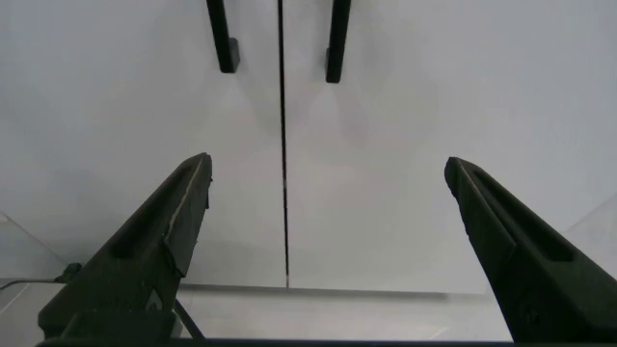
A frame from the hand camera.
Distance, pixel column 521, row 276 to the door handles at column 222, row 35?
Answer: 8.2 inches
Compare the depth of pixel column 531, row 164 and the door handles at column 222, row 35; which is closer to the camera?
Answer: the door handles at column 222, row 35
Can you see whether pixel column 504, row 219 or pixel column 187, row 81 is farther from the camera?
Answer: pixel column 187, row 81
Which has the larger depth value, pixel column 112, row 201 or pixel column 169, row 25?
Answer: pixel column 112, row 201
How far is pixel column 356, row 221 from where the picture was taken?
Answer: 15.4 inches
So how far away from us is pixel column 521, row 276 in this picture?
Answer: 3.2 inches
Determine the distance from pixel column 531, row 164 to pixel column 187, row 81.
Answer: 12.7 inches
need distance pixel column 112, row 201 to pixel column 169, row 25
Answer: 10.8 inches
